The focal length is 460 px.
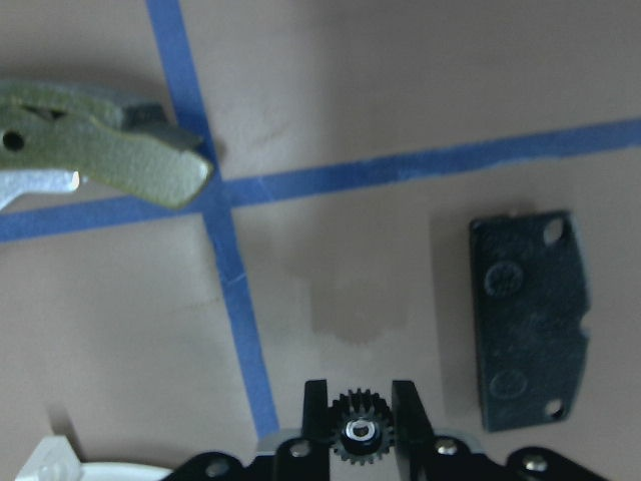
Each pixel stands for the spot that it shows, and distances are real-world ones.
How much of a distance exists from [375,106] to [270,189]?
4.5 centimetres

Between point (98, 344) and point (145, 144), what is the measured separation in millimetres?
90

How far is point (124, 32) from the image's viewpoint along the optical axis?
14.5 cm

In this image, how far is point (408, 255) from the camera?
17.1 cm

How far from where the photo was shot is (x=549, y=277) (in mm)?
164

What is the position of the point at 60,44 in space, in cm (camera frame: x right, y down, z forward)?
(-8.3, -6.2, 14.6)

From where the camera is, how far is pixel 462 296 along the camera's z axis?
0.581ft

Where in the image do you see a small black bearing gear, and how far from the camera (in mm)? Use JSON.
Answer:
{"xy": [359, 433], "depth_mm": 129}

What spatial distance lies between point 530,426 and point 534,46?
14.2 centimetres

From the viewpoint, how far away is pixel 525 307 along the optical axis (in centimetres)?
16.7

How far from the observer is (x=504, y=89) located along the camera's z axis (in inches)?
6.07

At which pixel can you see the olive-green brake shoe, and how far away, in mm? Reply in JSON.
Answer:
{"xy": [110, 160], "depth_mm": 135}

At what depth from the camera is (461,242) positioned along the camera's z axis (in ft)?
0.56

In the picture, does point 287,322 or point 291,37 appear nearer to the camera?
point 291,37

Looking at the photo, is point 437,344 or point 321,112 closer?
point 321,112

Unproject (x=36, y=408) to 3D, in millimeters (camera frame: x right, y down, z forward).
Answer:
(-116, 67, 188)

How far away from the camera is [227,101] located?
15.3cm

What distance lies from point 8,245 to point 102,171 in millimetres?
59

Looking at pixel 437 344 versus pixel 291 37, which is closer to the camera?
pixel 291 37
